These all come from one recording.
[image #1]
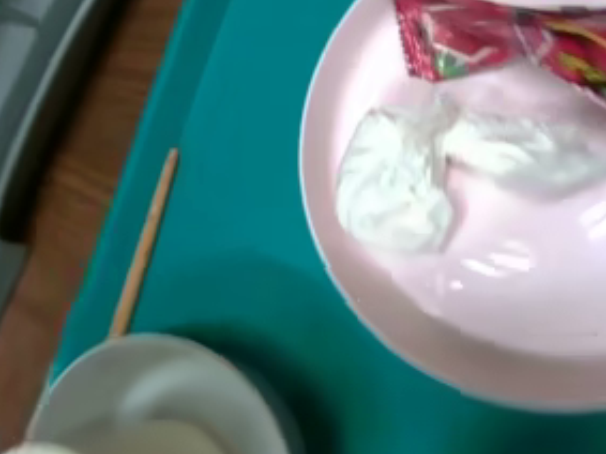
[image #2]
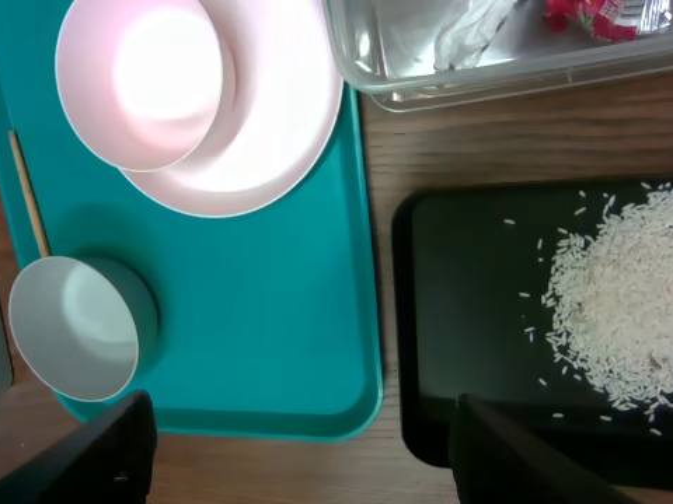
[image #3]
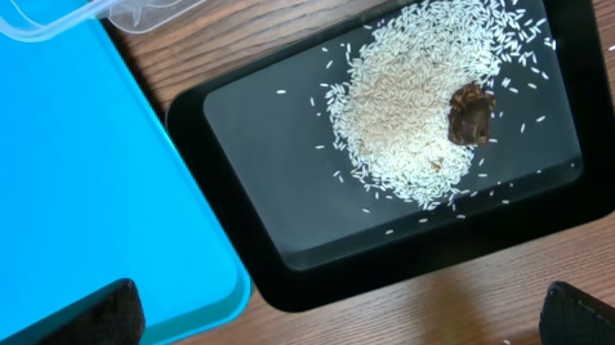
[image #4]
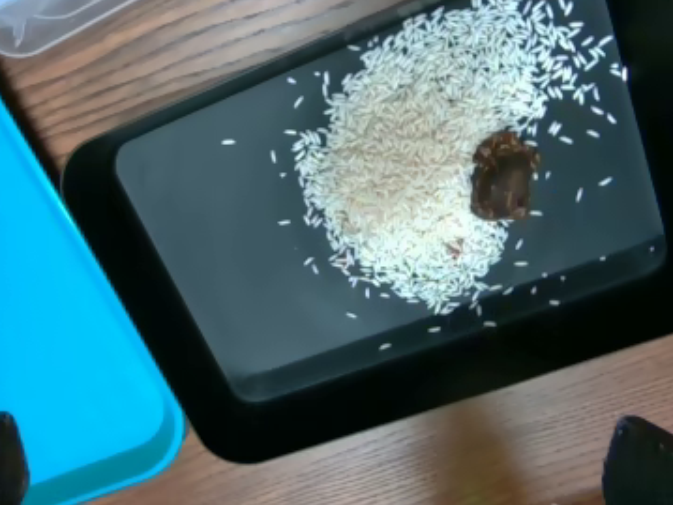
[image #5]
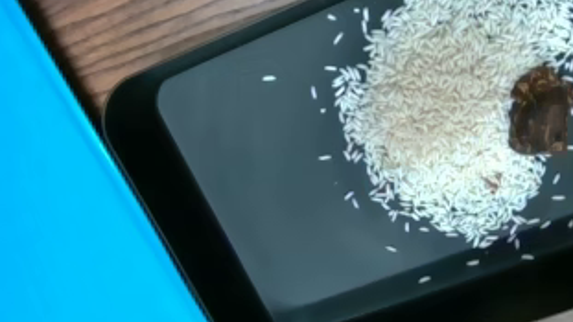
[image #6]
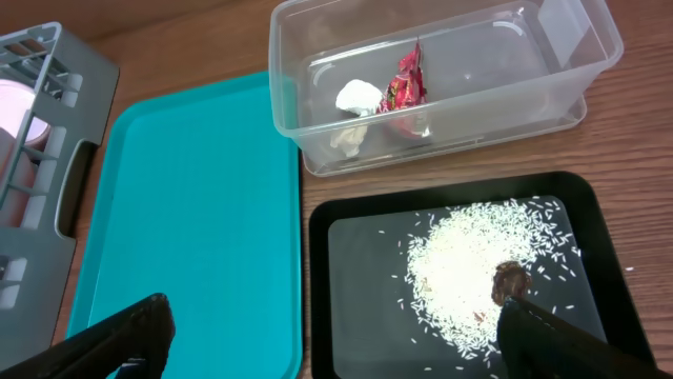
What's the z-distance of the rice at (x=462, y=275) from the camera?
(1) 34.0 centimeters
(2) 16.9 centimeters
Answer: (1)
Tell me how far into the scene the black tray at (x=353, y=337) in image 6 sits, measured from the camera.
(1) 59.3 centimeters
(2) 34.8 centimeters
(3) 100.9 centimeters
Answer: (2)
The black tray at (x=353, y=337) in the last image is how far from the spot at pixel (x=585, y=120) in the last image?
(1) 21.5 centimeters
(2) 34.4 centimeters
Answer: (2)
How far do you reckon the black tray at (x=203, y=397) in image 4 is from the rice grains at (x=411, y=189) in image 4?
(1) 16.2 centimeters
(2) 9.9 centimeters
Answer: (1)
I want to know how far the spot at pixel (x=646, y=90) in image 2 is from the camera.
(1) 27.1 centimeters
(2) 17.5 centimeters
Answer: (1)
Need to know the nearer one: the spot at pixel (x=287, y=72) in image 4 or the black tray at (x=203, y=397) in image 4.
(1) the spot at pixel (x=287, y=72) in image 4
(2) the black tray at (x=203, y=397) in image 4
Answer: (1)
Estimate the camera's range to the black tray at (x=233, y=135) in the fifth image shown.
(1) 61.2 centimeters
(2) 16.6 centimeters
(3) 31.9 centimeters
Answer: (3)
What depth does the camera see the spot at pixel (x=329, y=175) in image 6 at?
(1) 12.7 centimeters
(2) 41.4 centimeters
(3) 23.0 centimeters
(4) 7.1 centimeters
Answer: (2)
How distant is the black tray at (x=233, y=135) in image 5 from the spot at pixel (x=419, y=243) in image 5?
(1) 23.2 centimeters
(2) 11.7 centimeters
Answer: (2)
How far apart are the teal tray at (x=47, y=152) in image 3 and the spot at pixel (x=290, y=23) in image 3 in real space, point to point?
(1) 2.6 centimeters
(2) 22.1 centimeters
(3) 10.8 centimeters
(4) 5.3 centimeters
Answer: (2)
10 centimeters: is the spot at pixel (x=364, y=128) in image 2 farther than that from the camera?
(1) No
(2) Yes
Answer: (2)
